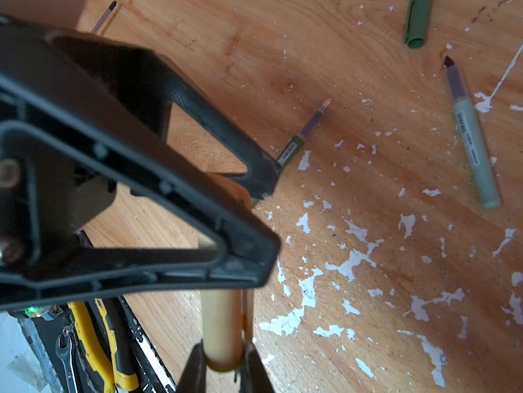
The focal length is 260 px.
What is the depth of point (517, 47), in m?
0.211
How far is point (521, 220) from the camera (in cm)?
18.8
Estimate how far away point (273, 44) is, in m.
0.296
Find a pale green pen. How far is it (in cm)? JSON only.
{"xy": [464, 108], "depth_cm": 20.5}
